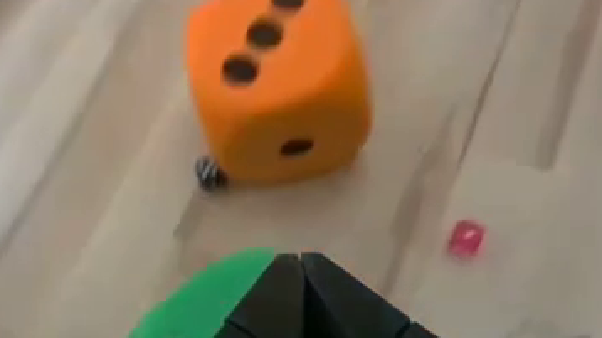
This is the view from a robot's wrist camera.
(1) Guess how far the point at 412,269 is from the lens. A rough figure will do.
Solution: Roughly 28 cm
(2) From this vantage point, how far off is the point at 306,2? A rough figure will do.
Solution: Roughly 25 cm
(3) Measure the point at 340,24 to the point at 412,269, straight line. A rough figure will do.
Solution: Roughly 13 cm
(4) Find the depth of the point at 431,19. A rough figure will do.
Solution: Roughly 34 cm
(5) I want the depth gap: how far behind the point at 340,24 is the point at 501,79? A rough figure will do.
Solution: Roughly 7 cm
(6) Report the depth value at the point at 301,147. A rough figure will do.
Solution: Roughly 27 cm
